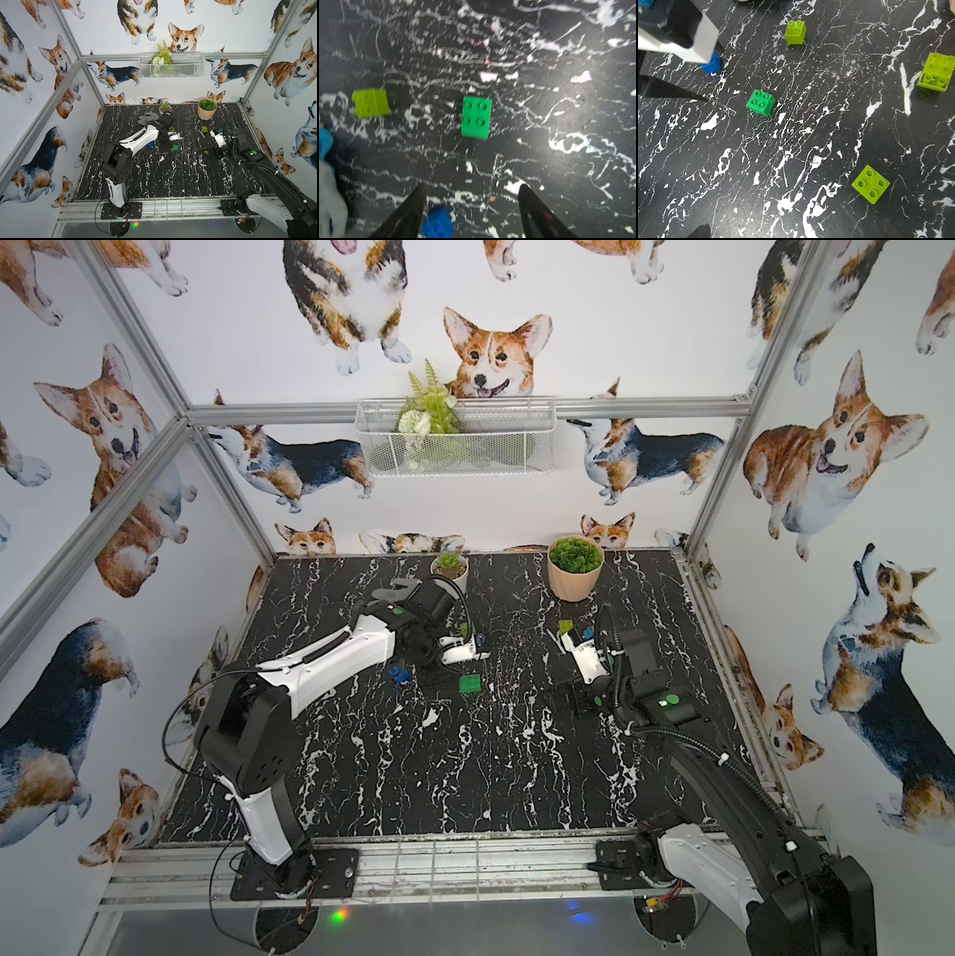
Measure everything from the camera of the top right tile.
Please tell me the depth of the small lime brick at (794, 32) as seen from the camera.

Roughly 0.319 m.

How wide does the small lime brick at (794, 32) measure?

Something like 0.036 m.

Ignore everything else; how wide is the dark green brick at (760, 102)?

0.045 m wide.

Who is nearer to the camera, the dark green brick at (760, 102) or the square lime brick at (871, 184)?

The square lime brick, it seems.

